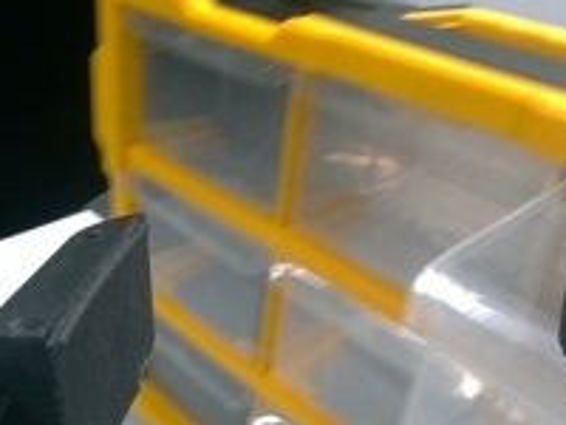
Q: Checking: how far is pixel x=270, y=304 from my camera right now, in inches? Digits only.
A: 12.6
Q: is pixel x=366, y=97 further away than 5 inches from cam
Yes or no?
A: Yes
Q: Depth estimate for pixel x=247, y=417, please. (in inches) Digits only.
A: 14.6
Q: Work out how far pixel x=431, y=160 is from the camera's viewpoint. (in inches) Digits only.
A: 9.2
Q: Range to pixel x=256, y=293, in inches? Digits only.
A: 13.0
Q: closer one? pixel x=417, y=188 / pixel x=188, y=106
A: pixel x=417, y=188
